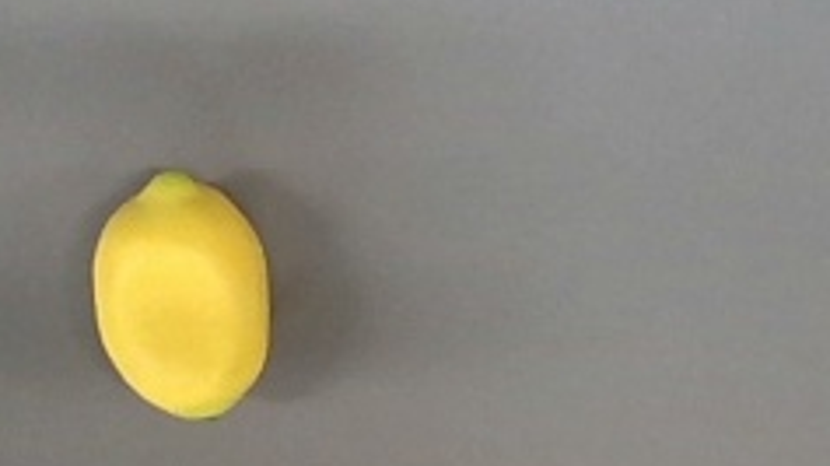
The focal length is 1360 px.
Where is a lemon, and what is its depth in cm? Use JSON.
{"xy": [183, 313], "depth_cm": 47.6}
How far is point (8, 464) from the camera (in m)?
0.54
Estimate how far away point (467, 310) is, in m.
0.53
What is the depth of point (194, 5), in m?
0.50
